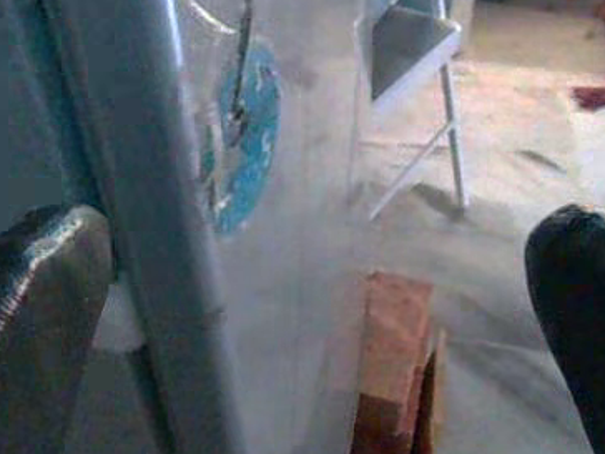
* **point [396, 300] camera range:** 91.1 cm
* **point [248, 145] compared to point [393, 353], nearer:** point [248, 145]
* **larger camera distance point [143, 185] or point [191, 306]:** point [191, 306]
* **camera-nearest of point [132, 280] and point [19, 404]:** point [19, 404]
